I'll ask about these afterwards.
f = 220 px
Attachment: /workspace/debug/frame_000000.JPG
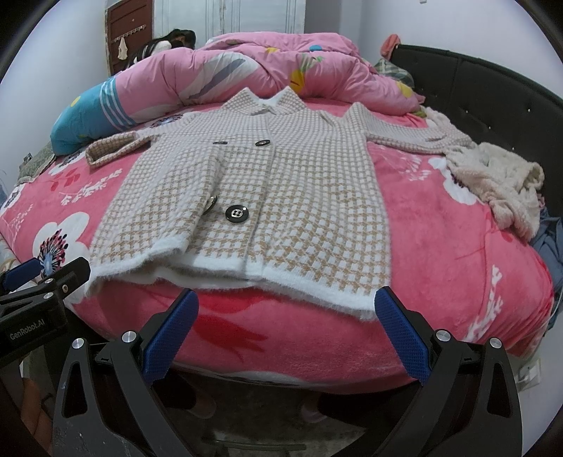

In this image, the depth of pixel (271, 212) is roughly 253 mm.
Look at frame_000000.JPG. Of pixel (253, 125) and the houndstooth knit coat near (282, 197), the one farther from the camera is pixel (253, 125).
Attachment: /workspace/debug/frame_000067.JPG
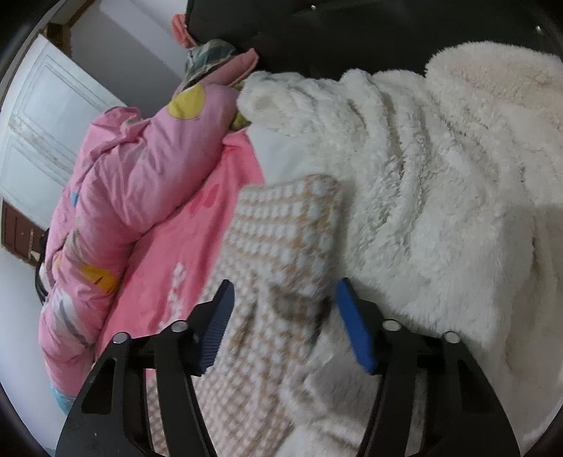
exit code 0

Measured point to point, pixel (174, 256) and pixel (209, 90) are 281 mm apart.
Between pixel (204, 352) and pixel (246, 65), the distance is 583 mm.
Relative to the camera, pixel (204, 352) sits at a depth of 72 mm.
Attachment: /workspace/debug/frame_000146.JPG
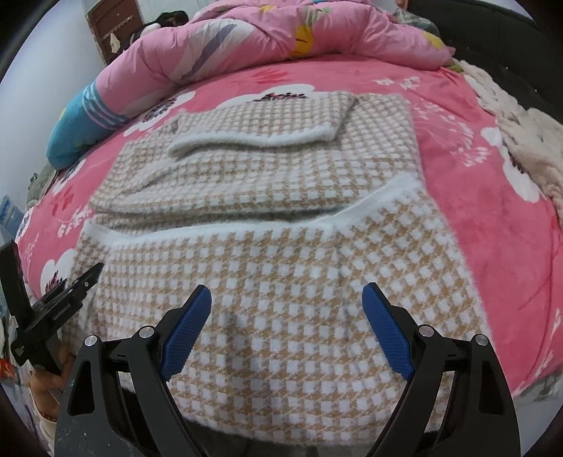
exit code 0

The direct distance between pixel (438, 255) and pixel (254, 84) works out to 508 mm.
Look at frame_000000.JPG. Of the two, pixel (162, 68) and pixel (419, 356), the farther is pixel (162, 68).
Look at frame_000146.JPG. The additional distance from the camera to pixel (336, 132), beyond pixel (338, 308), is 64 mm.
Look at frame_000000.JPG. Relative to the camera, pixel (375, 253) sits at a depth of 208 mm.
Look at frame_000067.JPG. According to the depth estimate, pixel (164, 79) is 1436 mm from the camera.
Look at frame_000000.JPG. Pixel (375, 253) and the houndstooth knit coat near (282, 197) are 129 mm apart.
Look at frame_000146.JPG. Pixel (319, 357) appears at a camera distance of 121 mm.
